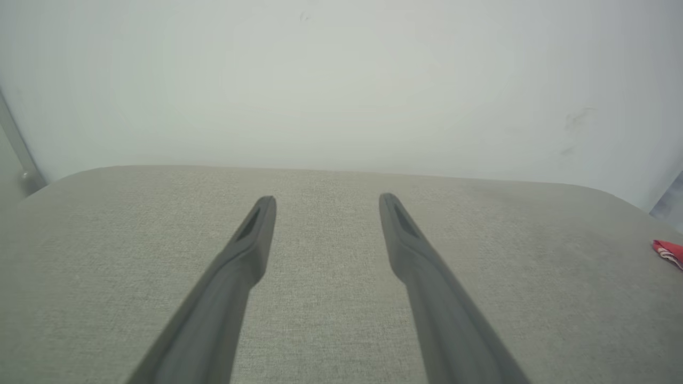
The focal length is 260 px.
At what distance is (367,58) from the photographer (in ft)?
1.88

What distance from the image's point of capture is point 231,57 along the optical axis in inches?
21.67

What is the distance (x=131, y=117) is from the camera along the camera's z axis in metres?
0.59

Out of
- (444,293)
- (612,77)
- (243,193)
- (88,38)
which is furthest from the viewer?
(612,77)

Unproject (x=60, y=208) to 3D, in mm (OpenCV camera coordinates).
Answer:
(-372, 33, 332)

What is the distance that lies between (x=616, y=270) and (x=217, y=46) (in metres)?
0.76

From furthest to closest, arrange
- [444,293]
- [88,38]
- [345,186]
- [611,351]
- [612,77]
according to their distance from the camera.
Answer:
[612,77], [88,38], [345,186], [611,351], [444,293]

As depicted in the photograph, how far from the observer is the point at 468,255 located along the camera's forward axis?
0.31 metres

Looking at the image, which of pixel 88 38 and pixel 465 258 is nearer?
pixel 465 258

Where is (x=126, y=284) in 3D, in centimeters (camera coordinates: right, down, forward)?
(-19.9, 9.5, 23.7)

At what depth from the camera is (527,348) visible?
8.66 inches

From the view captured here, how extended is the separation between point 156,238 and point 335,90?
0.46 meters

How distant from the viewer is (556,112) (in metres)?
0.68

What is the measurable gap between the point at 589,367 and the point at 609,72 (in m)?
0.78

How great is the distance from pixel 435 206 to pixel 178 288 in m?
0.34

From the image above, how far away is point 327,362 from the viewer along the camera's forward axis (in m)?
0.20

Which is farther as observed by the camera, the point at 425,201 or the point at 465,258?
the point at 425,201

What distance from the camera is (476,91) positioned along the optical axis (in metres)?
0.63

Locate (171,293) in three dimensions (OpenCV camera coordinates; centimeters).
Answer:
(-15.3, 10.0, 23.3)

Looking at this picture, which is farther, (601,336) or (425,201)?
(425,201)

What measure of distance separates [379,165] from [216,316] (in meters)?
0.66

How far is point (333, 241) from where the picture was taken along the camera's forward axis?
0.31 meters

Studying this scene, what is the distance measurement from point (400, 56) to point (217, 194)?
1.557 ft
